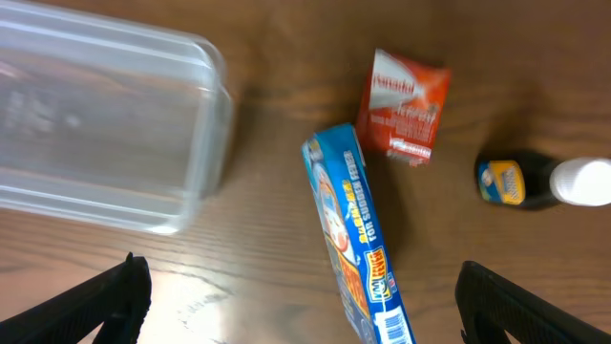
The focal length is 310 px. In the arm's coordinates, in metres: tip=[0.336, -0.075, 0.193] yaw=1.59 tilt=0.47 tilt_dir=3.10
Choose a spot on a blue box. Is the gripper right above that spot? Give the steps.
Blue box: pixel (355, 238)
Spot straight below the gripper: (296, 215)
Error right in the image ≈ 0.037 m
Error up in the image ≈ -0.003 m
Image right, in the arm's axes = (cos(yaw), sin(yaw)) = (cos(1.59), sin(1.59)) = (-0.019, 1.000)
Image up, in the arm's axes = (-sin(yaw), cos(yaw)) = (-1.000, -0.019)
Move = error right × image right + error up × image up = 0.037 × (-0.019, 1.000) + (-0.003) × (-1.000, -0.019) = (0.002, 0.037) m
New position = tip + move = (0.336, -0.075) + (0.002, 0.037) = (0.338, -0.038) m
Length of the move = √(0.002² + 0.037²) = 0.037 m
Lined up (within 0.02 m)? 0.037 ≥ 0.02, so no
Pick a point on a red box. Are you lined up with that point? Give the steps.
Red box: pixel (406, 105)
Spot straight below the gripper: (296, 215)
Error right in the image ≈ 0.093 m
Error up in the image ≈ 0.100 m
Image right, in the arm's axes = (cos(yaw), sin(yaw)) = (cos(1.59), sin(1.59)) = (-0.019, 1.000)
Image up, in the arm's axes = (-sin(yaw), cos(yaw)) = (-1.000, -0.019)
Move = error right × image right + error up × image up = 0.093 × (-0.019, 1.000) + 0.100 × (-1.000, -0.019) = (-0.102, 0.091) m
New position = tip + move = (0.336, -0.075) + (-0.102, 0.091) = (0.234, 0.016) m
Length of the move = √((-0.102)² + 0.091²) = 0.137 m
Lined up (within 0.02 m)? 0.137 ≥ 0.02, so no
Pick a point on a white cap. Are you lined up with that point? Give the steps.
White cap: pixel (583, 182)
Spot straight below the gripper: (296, 215)
Error right in the image ≈ 0.180 m
Error up in the image ≈ 0.035 m
Image right, in the arm's axes = (cos(yaw), sin(yaw)) = (cos(1.59), sin(1.59)) = (-0.019, 1.000)
Image up, in the arm's axes = (-sin(yaw), cos(yaw)) = (-1.000, -0.019)
Move = error right × image right + error up × image up = 0.180 × (-0.019, 1.000) + 0.035 × (-1.000, -0.019) = (-0.038, 0.179) m
New position = tip + move = (0.336, -0.075) + (-0.038, 0.179) = (0.298, 0.104) m
Length of the move = √((-0.038)² + 0.179²) = 0.183 m
Lined up (within 0.02 m)? 0.183 ≥ 0.02, so no
